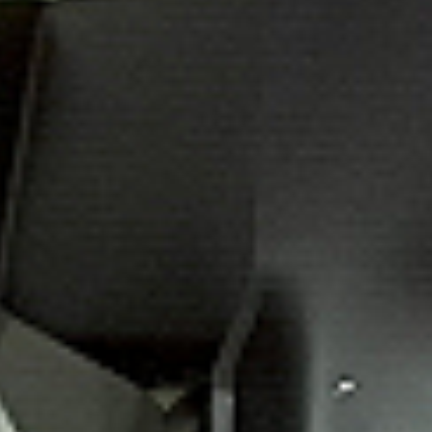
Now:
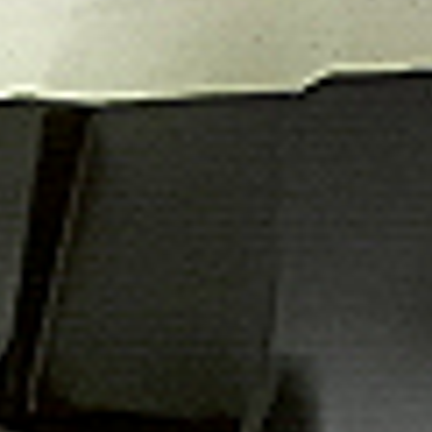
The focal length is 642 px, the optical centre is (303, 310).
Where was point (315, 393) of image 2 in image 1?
[302, 314]
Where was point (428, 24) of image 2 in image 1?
out of view
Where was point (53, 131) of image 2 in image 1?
out of view
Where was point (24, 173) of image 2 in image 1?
out of view
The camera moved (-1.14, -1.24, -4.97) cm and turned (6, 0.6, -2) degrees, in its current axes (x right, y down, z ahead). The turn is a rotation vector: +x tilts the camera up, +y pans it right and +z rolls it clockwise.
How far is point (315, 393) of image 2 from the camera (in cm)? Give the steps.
In image 1: (302, 314)
Lens distortion: small
Corrected for the turn = (302, 314) rotated by (-6, -0.6, 2) degrees = (294, 381)
Disparity in x = 294 - 315 = -21 px
Pixels from centre = 294 - 303 = -9 px
Depth = (focal length · move right - pixels from centre · move ahead) / disparity = (642 · (-1.14) - (-9) · (-4.97)) / (-21) = (-731.88 - 44.73) / (-21) = -776.61 / (-21) = 37.0 cm
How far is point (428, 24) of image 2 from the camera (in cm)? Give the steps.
In image 1: out of view, so can't triangulate
Estimated depth ≈ 66.0 cm
